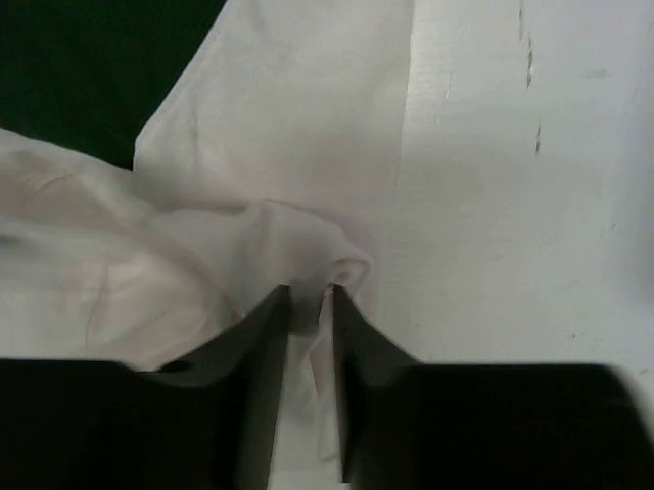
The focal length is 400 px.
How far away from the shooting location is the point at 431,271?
215mm

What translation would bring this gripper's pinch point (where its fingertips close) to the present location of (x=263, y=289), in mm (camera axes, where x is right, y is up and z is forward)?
(-25, -2, 47)

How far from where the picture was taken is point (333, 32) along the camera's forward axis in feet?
0.592

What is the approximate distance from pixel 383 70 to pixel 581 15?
0.302 feet

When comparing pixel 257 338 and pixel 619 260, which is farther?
pixel 619 260

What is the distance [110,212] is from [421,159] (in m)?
0.150

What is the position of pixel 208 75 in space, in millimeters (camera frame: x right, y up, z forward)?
(-55, 82, 185)

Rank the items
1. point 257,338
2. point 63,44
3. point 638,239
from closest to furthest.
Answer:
1. point 257,338
2. point 63,44
3. point 638,239

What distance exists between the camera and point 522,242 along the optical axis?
0.690 feet

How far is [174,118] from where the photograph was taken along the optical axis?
7.49 inches

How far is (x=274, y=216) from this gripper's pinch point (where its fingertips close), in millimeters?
59

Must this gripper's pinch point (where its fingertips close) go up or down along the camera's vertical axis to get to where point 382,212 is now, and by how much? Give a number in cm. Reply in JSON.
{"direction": "up", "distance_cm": 3.6}

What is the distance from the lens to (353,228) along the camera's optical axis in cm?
20.7

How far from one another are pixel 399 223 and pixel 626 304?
0.139 metres

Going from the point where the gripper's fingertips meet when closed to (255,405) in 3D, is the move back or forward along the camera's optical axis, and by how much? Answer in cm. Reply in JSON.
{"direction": "back", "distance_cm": 7.9}

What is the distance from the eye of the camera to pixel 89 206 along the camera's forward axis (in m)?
0.184

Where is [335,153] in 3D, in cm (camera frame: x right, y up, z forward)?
(0.4, 4.8, 19.6)

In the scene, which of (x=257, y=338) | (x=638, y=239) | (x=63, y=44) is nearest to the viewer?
(x=257, y=338)

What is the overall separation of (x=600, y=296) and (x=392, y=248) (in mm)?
120

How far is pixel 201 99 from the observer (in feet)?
0.617

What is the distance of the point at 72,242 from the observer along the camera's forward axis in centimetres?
18.6

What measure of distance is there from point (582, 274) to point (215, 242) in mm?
194

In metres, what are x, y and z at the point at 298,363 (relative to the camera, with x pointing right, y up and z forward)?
(-0.016, -0.062, 0.220)

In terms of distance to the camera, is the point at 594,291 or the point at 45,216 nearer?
the point at 45,216

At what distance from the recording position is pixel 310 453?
0.248 meters

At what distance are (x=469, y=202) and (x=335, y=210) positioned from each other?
0.225 ft
